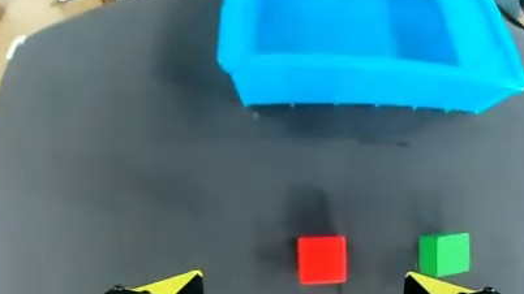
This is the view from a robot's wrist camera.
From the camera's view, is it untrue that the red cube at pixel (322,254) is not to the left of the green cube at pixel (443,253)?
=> yes
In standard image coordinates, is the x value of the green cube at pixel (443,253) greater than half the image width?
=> yes
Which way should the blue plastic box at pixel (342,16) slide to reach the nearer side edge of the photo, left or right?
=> right
